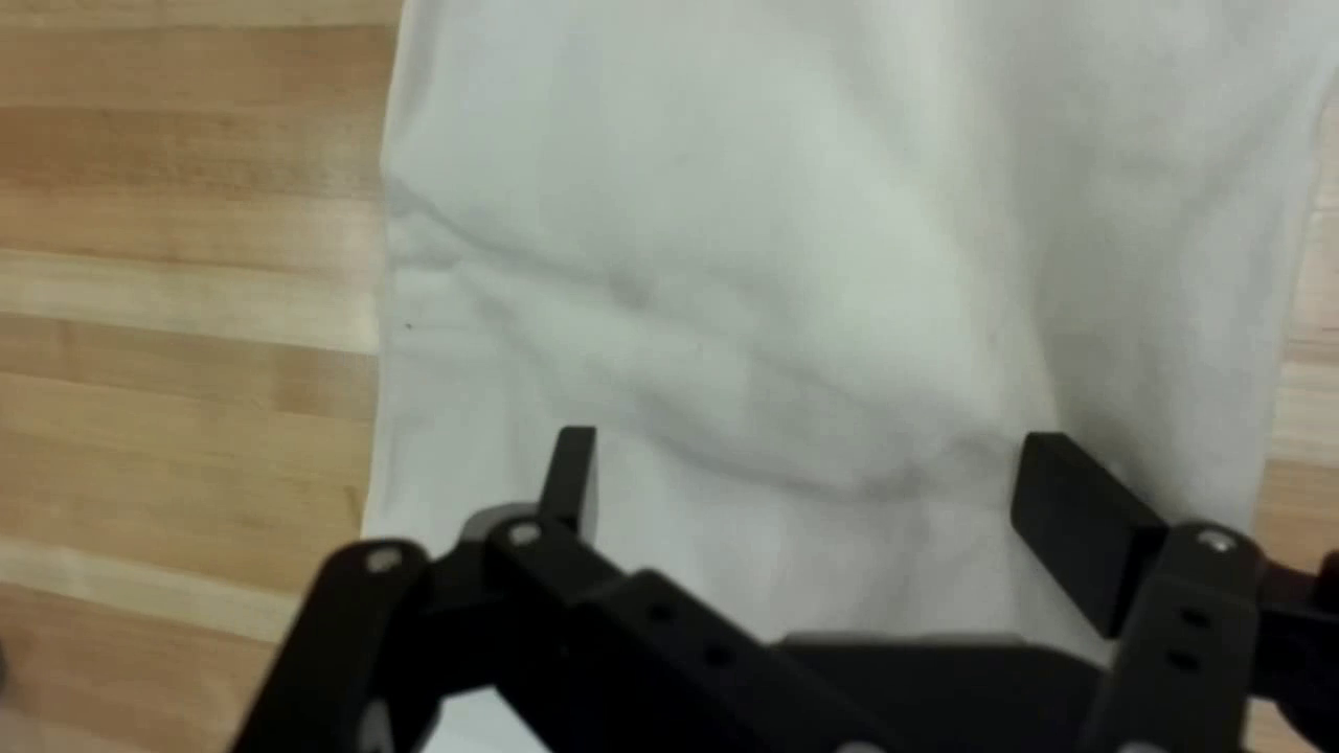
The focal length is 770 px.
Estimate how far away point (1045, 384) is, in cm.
18.6
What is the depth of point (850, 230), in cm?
19.2
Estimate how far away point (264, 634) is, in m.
0.320
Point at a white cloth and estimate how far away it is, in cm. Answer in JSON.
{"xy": [824, 242], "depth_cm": 19.4}
